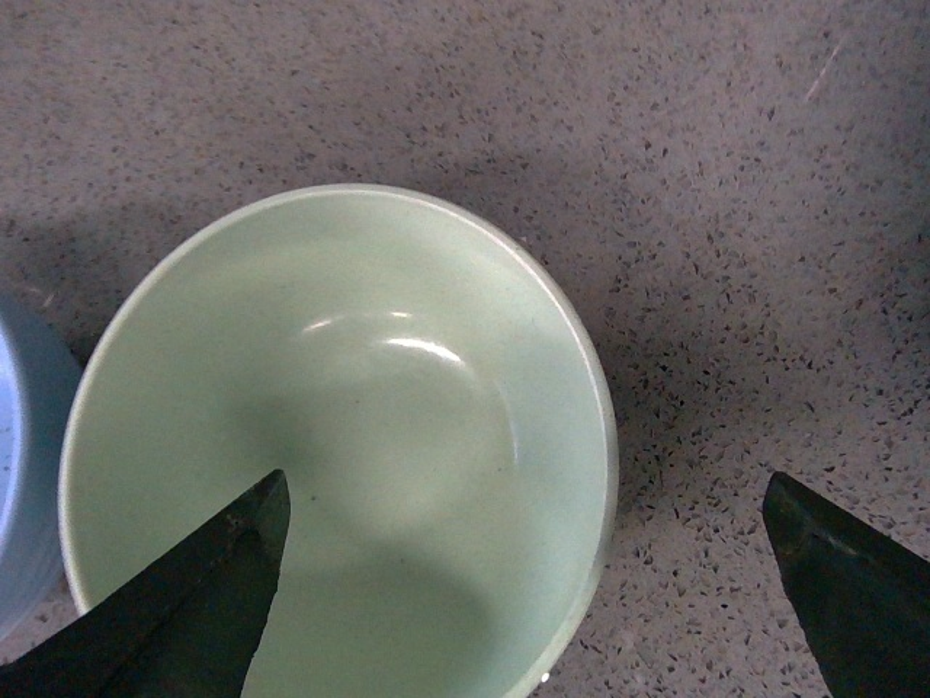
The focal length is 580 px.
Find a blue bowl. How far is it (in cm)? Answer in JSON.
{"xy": [39, 374], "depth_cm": 15.4}
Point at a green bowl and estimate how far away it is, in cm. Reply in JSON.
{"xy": [353, 338], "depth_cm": 17.9}
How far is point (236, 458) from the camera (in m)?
0.175
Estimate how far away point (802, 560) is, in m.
0.090
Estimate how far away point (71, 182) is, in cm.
21.8
